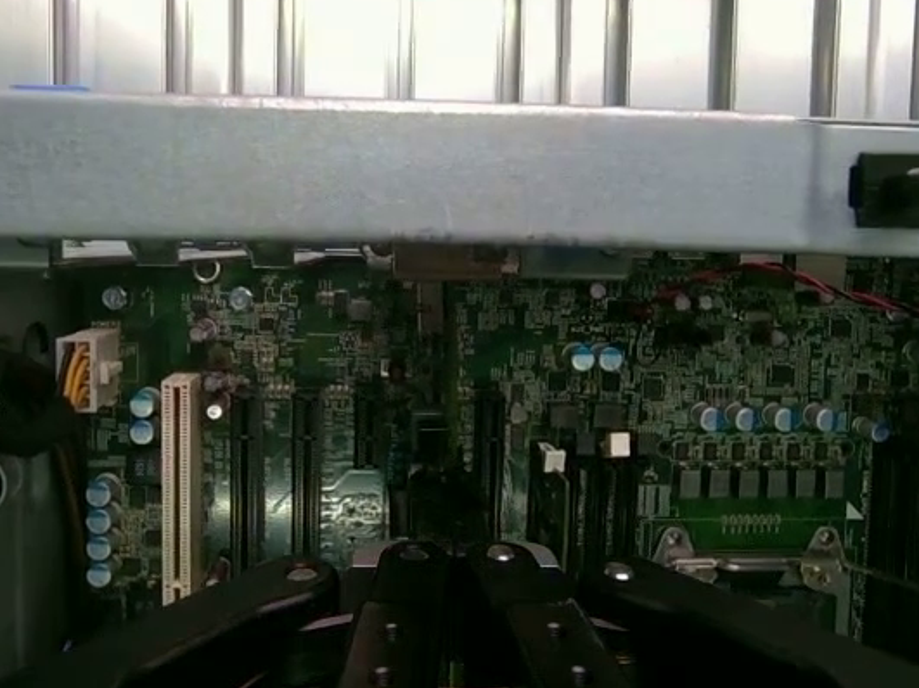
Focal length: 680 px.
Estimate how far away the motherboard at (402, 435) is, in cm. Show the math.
Actual span: about 27.2 cm
Edge pixels: (88, 427), (872, 447)
Span in pixels = sqrt((872 - 88)^2 + (447 - 427)^2) = 784 px
Distance from the camera = focal length * actual span / span in pixels = 680 * 27.2 / 784 = 23.6 cm
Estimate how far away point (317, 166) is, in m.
0.078
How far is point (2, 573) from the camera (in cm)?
19.1
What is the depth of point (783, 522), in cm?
23.9
